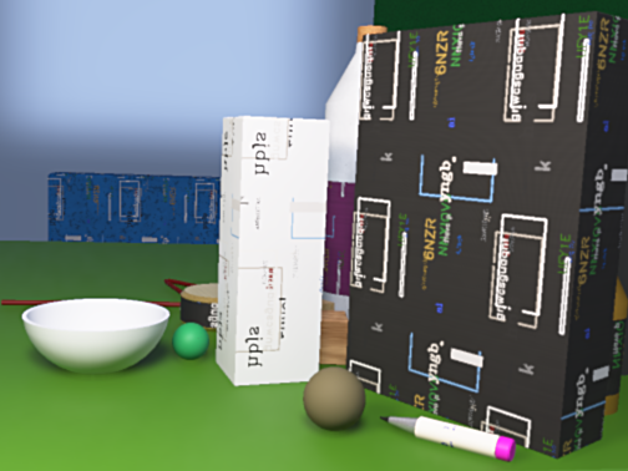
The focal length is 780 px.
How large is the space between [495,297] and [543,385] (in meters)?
0.065

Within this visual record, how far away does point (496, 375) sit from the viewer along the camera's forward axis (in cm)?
53.3

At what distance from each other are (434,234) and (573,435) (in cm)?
16.3

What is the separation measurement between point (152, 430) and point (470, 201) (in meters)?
0.265

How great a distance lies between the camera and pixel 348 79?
786mm

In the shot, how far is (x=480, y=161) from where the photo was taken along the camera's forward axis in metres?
0.534

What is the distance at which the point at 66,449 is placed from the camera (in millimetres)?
478

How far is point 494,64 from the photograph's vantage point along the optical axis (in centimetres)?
52.2

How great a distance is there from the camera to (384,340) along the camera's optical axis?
60.7 cm

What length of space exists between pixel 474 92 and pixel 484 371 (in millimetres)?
191

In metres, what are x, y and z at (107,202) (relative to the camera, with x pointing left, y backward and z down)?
(0.539, -2.023, -0.086)

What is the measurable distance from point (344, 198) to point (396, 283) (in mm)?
205

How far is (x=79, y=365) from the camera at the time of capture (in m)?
0.608

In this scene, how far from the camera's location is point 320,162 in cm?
61.5

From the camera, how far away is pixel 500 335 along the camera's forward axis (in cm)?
52.9

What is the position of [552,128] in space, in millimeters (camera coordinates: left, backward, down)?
(-149, -493, -67)

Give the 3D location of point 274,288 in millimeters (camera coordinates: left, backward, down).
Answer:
(31, -615, 42)
